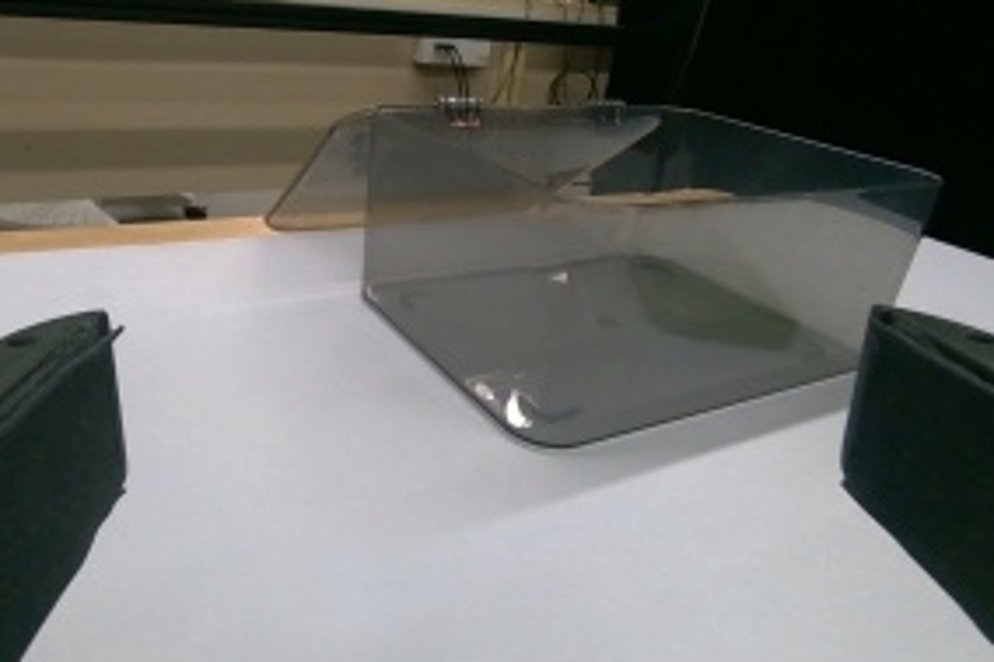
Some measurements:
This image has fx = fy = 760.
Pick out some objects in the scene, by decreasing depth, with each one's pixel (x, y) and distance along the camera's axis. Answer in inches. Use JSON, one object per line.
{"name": "white power outlet", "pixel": [428, 50], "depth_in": 64.0}
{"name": "transparent gray plastic box", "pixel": [586, 274], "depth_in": 10.1}

